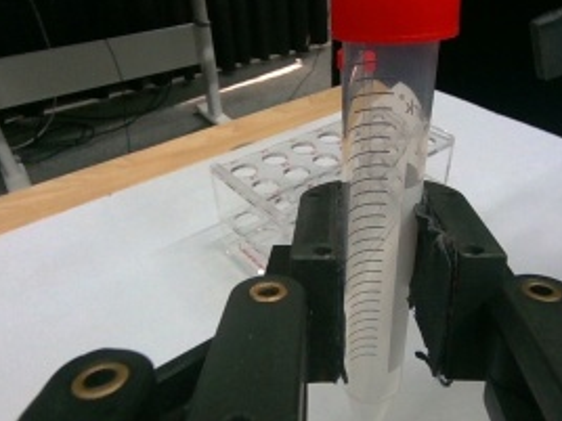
Is the tube seen at (378, 164) nearer the camera than the spot at pixel (317, 72) is?
Yep
Give the depth of the spot at pixel (135, 70) relative to the camera. Answer in a sentence.
The spot at pixel (135, 70) sits 1.710 m from the camera.
What's the as-the-crow-flies distance from the spot at pixel (158, 292) to the tube seen at (378, 164)? Answer in a sentence.
The Euclidean distance from the spot at pixel (158, 292) to the tube seen at (378, 164) measures 0.267 m.
Guess how far the spot at pixel (158, 292) is from the lens. Answer in a sentence.
The spot at pixel (158, 292) has a depth from the camera of 0.315 m.
How far from the camera would you say the spot at pixel (101, 42) is? Answer in a sentence.
The camera is separated from the spot at pixel (101, 42) by 1.598 m.
What's the 3D distance the spot at pixel (101, 42) to the spot at pixel (17, 399)? Answer in a sentence.
A straight line from the spot at pixel (101, 42) to the spot at pixel (17, 399) would be 1.562 m long.
For the spot at pixel (128, 109) and the spot at pixel (17, 399), which is farther from the camera? Answer in a sentence.
Comparing how far the spot at pixel (128, 109) and the spot at pixel (17, 399) are from the camera, the farther is the spot at pixel (128, 109).
Tell me if the spot at pixel (372, 124) is beyond 0.2 m from the camera.
Nope
